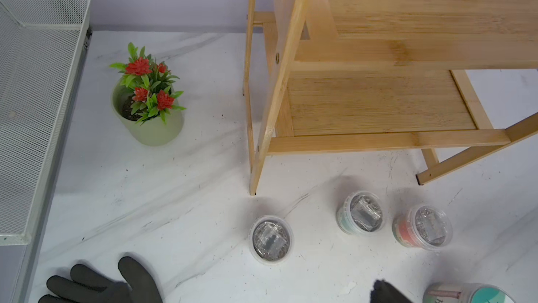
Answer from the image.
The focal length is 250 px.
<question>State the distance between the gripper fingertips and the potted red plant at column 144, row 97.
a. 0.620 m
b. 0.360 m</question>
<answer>b</answer>
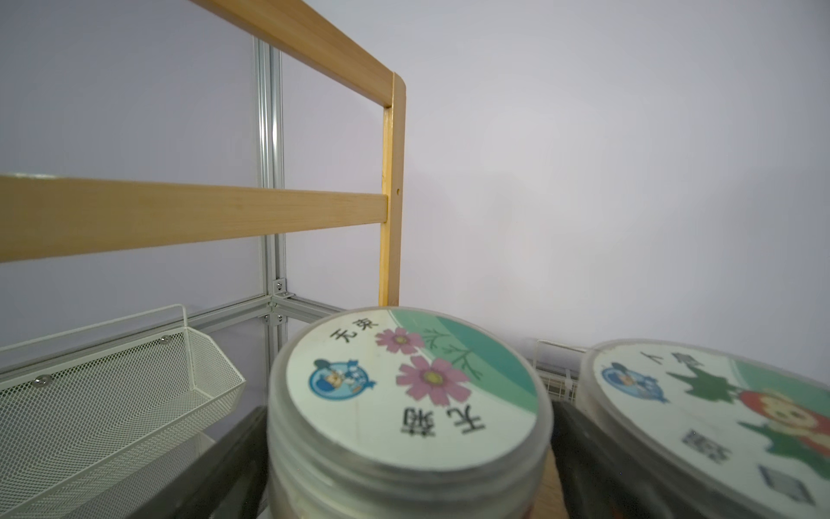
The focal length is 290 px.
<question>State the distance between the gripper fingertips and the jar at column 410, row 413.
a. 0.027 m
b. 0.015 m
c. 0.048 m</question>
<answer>a</answer>
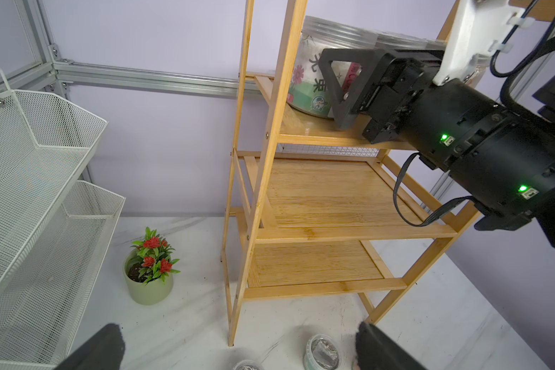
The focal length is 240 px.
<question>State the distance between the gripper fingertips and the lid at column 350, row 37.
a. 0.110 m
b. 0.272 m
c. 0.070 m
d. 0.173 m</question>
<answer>b</answer>
